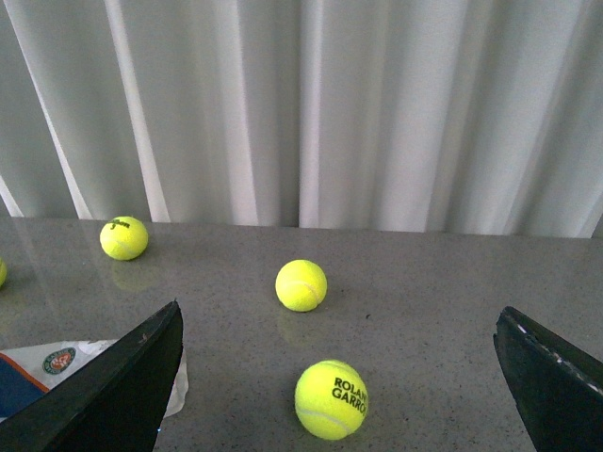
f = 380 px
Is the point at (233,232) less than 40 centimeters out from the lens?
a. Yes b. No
b
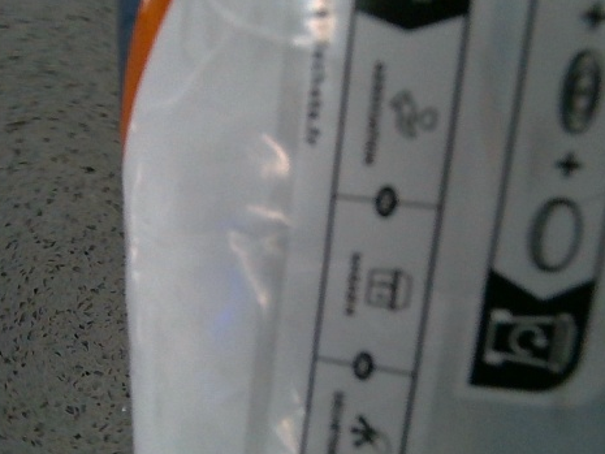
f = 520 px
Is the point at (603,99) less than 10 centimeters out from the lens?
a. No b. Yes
b
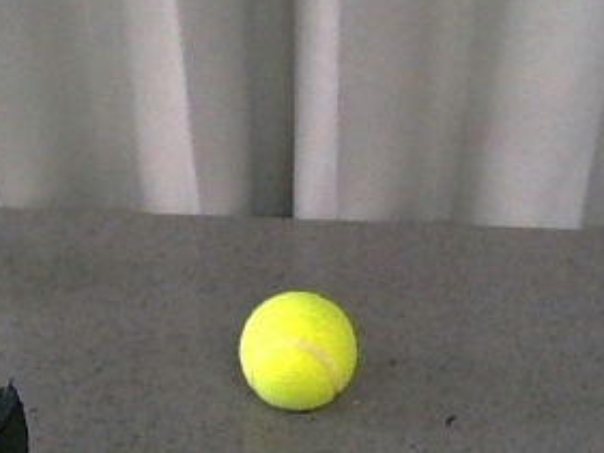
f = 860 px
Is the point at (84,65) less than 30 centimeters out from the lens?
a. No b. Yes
a
